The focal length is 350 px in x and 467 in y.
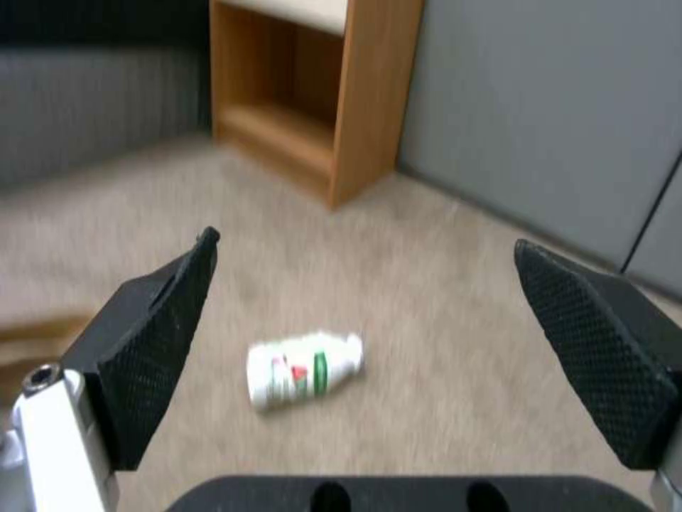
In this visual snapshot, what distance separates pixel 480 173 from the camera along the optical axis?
0.841 metres

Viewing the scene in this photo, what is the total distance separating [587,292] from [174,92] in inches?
37.16

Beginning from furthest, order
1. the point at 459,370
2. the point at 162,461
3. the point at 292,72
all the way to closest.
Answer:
the point at 292,72 > the point at 459,370 > the point at 162,461

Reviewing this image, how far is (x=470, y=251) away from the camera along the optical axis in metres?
0.697

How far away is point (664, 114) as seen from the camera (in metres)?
0.626

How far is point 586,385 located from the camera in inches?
3.60

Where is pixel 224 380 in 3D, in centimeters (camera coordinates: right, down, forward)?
(-13.5, 10.4, 39.7)

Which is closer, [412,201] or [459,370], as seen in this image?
[459,370]

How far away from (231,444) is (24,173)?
0.611 m

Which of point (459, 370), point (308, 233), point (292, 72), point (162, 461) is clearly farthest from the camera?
point (292, 72)

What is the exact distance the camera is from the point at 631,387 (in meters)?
0.077

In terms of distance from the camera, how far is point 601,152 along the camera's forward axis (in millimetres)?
693

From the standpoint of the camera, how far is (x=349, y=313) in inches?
20.03

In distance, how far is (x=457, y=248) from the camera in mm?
694

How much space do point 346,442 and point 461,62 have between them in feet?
2.295

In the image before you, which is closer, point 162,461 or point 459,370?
point 162,461

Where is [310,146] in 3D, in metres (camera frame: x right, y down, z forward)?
(-0.071, -0.191, 0.787)

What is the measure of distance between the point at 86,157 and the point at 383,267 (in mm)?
640

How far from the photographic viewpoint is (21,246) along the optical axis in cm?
51.3

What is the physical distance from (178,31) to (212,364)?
657 millimetres

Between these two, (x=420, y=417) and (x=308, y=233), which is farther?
(x=308, y=233)

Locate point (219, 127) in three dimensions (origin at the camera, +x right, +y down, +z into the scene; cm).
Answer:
(-31.4, -25.2, 88.9)

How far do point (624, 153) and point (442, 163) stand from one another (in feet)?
1.198
